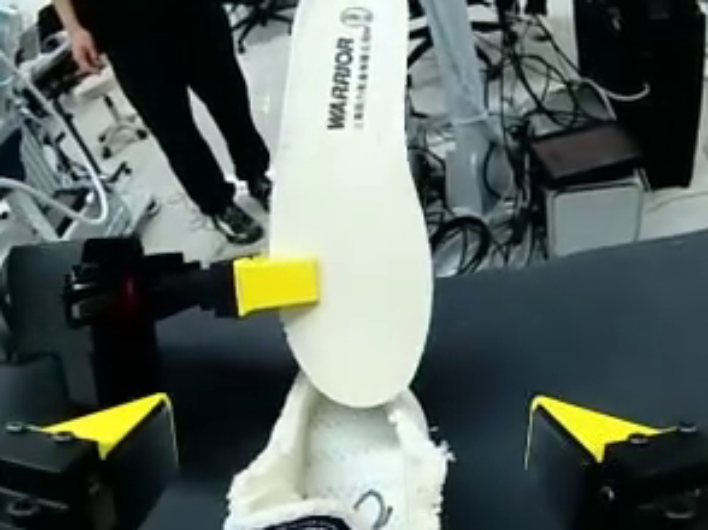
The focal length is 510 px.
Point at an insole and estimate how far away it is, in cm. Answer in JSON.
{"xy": [360, 177], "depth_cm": 24.8}
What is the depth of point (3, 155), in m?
1.14
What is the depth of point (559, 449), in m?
0.09
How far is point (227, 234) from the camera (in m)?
1.79
